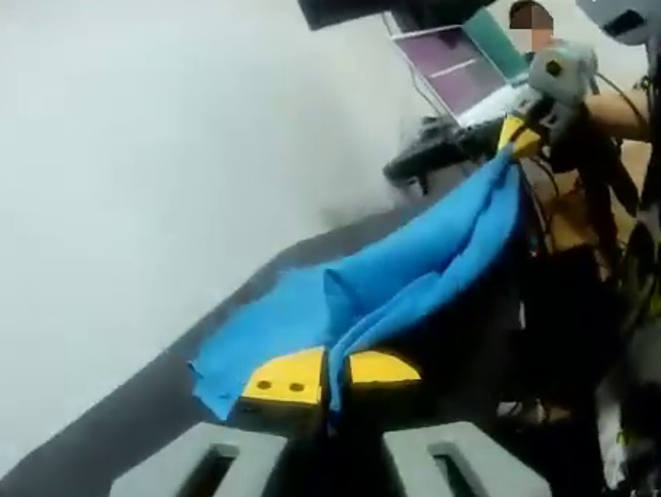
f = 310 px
Q: At what distance from the camera does the open laptop located at 459,66 appear? [metres]
A: Approximately 0.601 m
Q: How far off is the white wall located at 87,153 from whoever took this picture? [metres]
A: Approximately 0.562 m
Q: From this vantage point, how far off is the dark table located at 147,420? [metres]
A: Approximately 0.344 m
Q: What's the extra depth of the point at 342,112 beyond the point at 102,192? [metres]
A: Approximately 0.694 m
Q: Estimate depth: the point at 240,61. [metres]
A: Approximately 0.938 m
Q: Depth of the point at 250,349 from the viewer? [metres]
A: Approximately 0.396 m
Q: Depth reading at the point at 111,76? [metres]
A: Approximately 0.606 m
Q: Is the point at 70,194 nearer the camera than the point at 317,169, or is it the reverse?
A: The point at 70,194
